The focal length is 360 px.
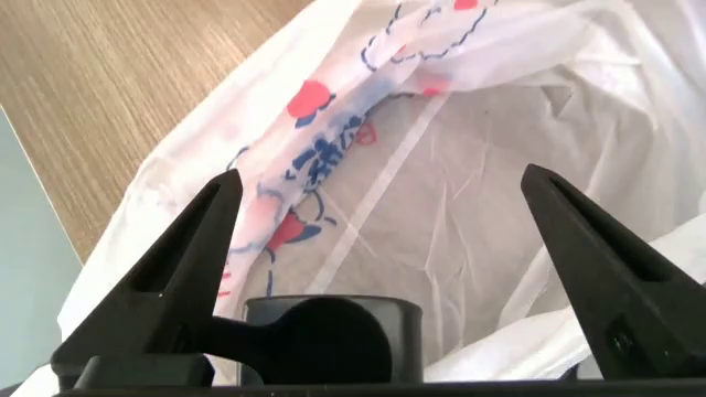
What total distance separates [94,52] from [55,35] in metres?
0.04

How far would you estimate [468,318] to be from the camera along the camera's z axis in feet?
0.70

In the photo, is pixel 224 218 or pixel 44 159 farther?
pixel 44 159

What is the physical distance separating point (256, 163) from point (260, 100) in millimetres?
44

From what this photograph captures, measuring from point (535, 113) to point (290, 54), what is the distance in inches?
6.77

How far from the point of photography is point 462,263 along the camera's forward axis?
224 mm

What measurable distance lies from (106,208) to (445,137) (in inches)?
8.98

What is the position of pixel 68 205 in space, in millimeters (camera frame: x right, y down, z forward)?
(-185, 4, 234)

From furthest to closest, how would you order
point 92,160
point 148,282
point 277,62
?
point 92,160
point 277,62
point 148,282

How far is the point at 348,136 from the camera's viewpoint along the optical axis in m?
0.25

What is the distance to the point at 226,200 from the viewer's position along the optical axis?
4.05 inches

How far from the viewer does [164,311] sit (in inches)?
2.75

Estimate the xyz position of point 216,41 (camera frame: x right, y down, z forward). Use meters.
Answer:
(-0.101, -0.118, 0.268)

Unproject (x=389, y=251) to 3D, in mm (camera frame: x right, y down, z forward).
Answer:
(24, 33, 227)

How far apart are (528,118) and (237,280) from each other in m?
0.22

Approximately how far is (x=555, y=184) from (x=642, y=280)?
0.04 meters

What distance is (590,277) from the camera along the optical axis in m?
0.09

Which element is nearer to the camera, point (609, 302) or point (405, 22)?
point (609, 302)

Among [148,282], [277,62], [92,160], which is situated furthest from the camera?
[92,160]

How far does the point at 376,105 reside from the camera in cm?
25.5

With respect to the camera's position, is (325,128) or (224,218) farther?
(325,128)

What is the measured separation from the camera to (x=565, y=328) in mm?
158

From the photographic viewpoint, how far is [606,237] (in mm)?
87
